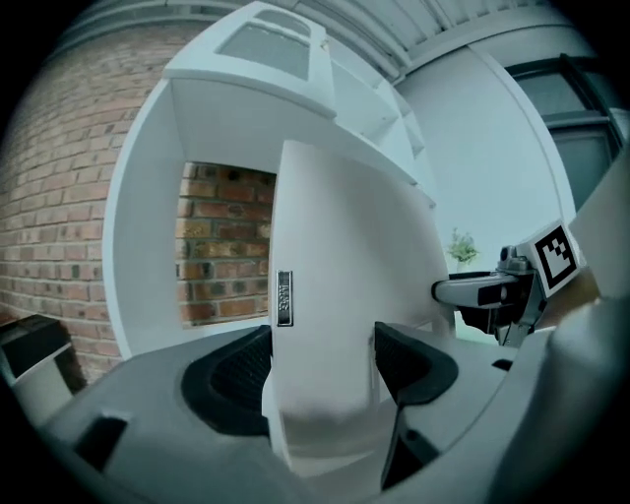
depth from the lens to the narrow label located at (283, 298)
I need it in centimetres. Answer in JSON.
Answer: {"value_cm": 8.2}
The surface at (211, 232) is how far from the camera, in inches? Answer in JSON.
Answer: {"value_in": 14.6}
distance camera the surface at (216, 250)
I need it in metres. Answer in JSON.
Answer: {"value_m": 0.378}
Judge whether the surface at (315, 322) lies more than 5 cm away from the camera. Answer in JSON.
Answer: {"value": true}
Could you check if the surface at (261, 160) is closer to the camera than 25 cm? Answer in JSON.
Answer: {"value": false}
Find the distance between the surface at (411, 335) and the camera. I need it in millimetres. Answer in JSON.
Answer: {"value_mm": 64}
